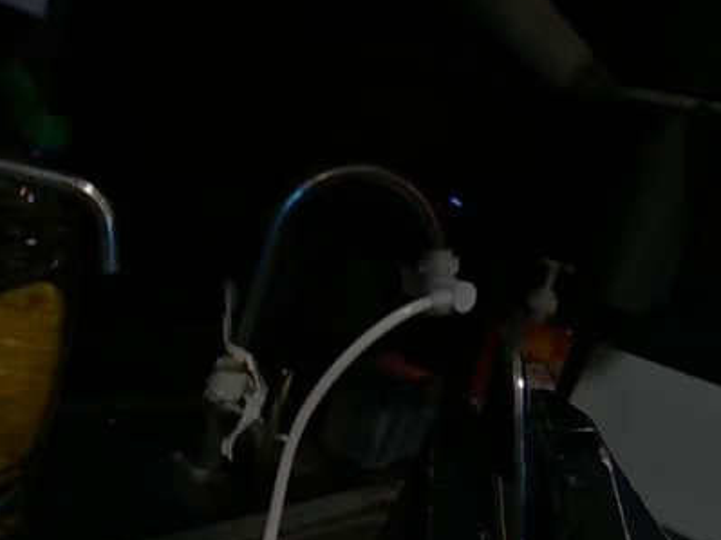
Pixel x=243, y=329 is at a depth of 24 in.
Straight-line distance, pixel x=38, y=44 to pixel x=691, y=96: 26 in.
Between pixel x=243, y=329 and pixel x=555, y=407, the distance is 21 in.
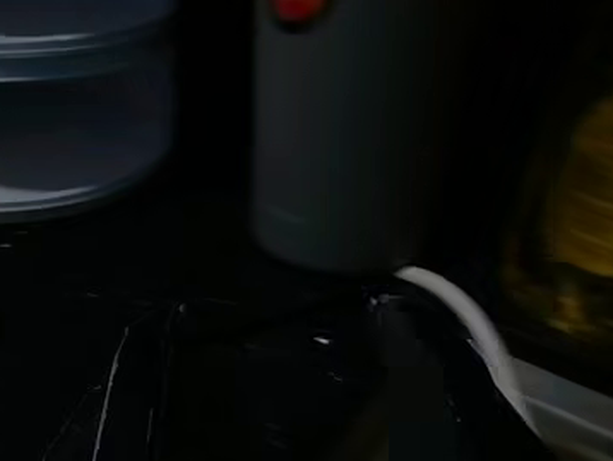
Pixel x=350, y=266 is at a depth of 15 in.
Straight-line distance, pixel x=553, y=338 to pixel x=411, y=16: 7 in.
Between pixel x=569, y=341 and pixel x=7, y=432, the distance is 11 in.
